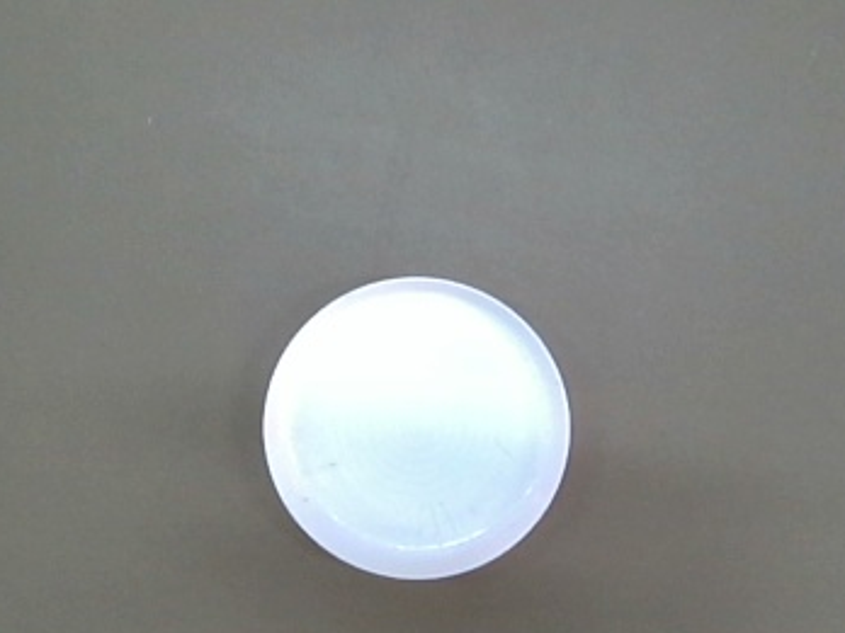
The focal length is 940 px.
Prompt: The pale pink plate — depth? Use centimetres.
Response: Close to 57.8 cm.

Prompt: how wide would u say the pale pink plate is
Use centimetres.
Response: Approximately 18.7 cm.

